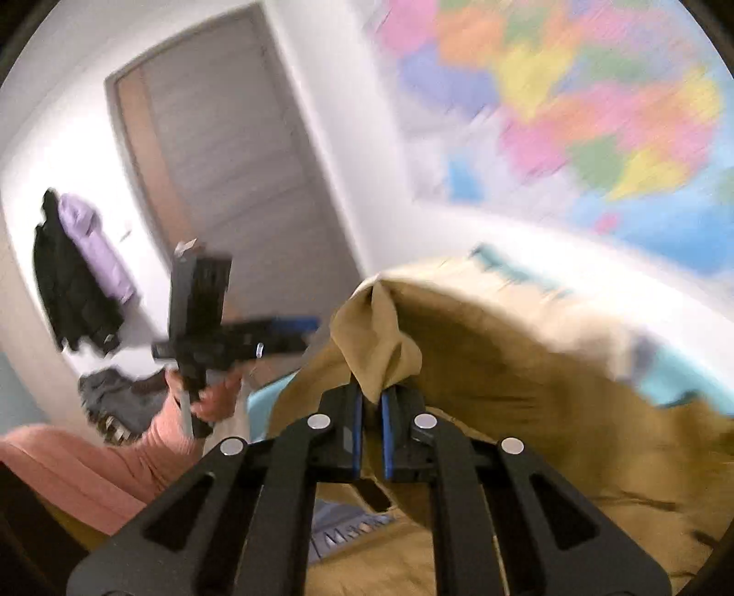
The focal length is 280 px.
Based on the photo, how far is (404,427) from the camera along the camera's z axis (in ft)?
0.264

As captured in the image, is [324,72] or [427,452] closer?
[427,452]

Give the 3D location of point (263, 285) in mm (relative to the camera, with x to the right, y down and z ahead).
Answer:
(-543, -80, 1450)

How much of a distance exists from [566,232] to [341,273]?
1.260 metres

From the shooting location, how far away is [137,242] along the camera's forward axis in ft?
3.712

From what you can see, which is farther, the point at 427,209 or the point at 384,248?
the point at 384,248

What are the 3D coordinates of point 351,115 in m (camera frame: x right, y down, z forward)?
(-0.044, -0.625, 0.812)

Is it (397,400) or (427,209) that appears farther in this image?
(427,209)

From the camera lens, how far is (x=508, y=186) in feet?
1.406

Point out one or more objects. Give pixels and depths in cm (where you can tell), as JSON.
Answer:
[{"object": "wall", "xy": [141, 263], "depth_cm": 118.7}, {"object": "olive-brown garment", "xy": [528, 381]}, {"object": "grey door", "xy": [230, 174], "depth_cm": 115.0}]

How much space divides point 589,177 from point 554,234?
140mm

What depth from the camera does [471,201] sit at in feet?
1.809

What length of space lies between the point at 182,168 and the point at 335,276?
39.73 inches

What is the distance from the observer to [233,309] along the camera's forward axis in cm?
145.5

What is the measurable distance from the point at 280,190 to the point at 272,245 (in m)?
0.283

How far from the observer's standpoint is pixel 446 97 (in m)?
0.421

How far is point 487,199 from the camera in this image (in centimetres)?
50.5

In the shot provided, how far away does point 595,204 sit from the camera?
0.274 meters
